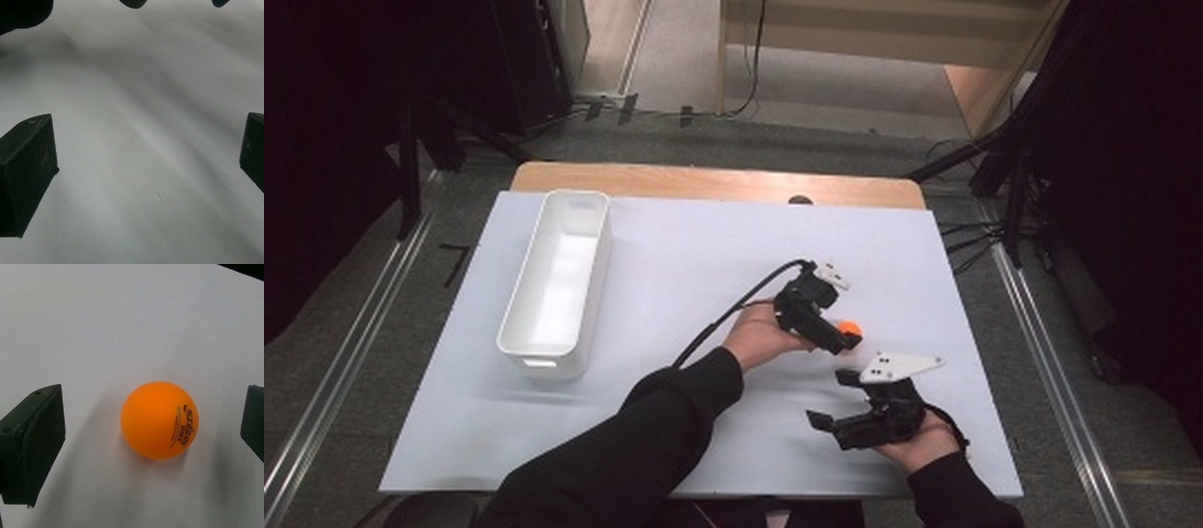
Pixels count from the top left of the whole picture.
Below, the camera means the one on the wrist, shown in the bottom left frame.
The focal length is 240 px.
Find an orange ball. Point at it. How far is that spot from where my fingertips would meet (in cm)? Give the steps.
Where the fingertips would meet: pixel (150, 400), depth: about 11.2 cm
Orange ball: pixel (160, 419), depth: about 10.7 cm
Ahead = object depth - fingertip depth = 10.7 - 11.2 = -0.5 cm
Right of the fingertips: about 0.4 cm
Down from the fingertips: about 0.9 cm
Straight-line distance = sqrt(ahead^2 + right^2 + down^2) = sqrt((-0.5)^2 + 0.4^2 + 0.9^2) = 1.1 cm
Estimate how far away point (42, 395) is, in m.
0.085
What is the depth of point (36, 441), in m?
0.073
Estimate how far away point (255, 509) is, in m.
0.130
